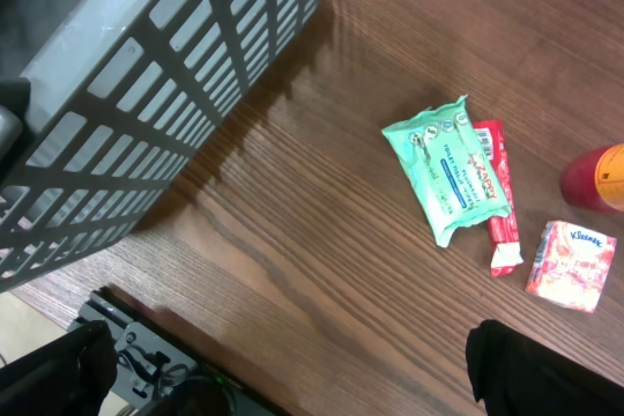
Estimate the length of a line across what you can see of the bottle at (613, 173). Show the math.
Actual size ≈ 5.7 cm
Edge pixels: (613, 146), (613, 212)
Size in the image = 212 - 146 = 66 px
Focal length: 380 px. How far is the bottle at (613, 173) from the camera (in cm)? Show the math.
Depth = focal length · actual size / size in the image = 380 · 5.7 / 66 = 32.8 cm
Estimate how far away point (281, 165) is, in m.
0.38
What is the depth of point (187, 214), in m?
0.38
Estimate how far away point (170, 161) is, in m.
0.28
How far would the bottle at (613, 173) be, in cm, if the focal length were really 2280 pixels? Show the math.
Depth = focal length · actual size / size in the image = 2280 · 5.7 / 66 = 196.9 cm
